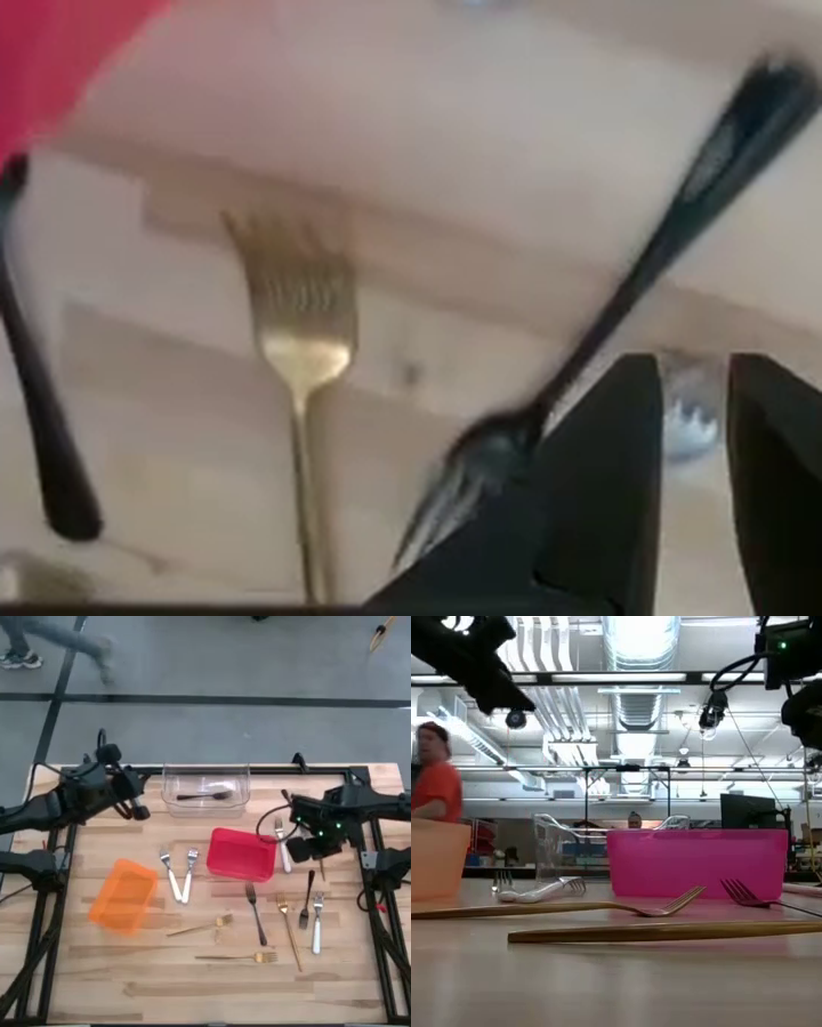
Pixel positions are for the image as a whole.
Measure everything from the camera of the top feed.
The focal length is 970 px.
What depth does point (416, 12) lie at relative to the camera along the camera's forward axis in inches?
8.48

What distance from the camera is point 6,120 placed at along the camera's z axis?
0.616 feet

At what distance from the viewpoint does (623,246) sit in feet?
0.752

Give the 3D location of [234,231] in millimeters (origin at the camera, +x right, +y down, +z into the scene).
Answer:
(-43, -20, 261)

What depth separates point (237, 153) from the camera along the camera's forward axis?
24.9 centimetres

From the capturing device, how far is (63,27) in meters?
0.171

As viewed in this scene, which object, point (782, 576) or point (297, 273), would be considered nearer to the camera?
point (782, 576)

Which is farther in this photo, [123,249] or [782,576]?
[123,249]

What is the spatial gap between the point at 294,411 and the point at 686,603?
12.6 cm

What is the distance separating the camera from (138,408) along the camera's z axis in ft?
0.996

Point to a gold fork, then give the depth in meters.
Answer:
(300, 354), 0.274 meters

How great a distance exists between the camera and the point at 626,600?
2.47 inches

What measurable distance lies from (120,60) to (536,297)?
0.113m

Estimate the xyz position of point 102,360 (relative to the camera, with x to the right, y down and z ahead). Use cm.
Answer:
(-8.3, 1.4, 29.8)

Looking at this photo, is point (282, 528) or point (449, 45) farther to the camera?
point (282, 528)

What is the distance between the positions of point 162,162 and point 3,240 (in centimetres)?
5.6

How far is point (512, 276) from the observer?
24.3cm

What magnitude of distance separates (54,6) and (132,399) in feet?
0.516
